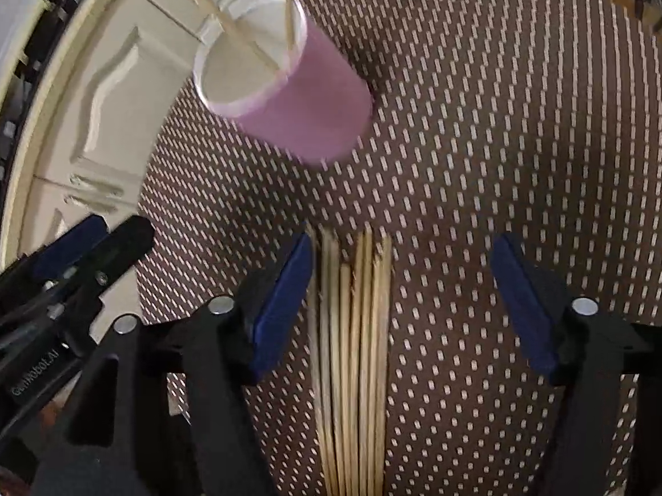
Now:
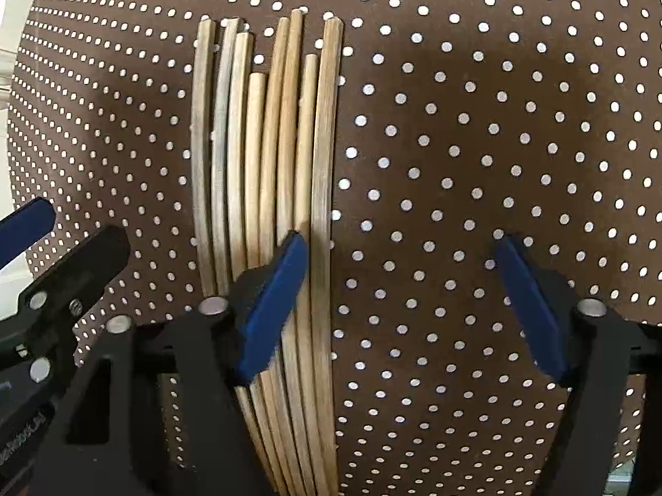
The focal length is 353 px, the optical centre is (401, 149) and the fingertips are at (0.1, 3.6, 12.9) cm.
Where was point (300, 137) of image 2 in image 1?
[373, 304]
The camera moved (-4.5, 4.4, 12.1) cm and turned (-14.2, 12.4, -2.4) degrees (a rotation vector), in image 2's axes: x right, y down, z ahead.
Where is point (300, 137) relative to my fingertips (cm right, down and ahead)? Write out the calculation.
Same point in image 1: (373, 304)
Lens distortion: too large to triangulate
Depth ~ 11.6 cm
Right of the camera = (x - centre x) * depth / focal length = (300 - 401) * 11.6 / 353 = -3.3 cm
Down from the camera = (y - centre y) * depth / focal length = (137 - 149) * 11.6 / 353 = -0.4 cm
From the fingertips = (right, down, depth) - fingertips = (-3.3, -0.4, 11.6) - (0.1, 3.6, 12.9) = (-3.4, -4.0, -1.3) cm
Would closing now pinch that exact spot? no
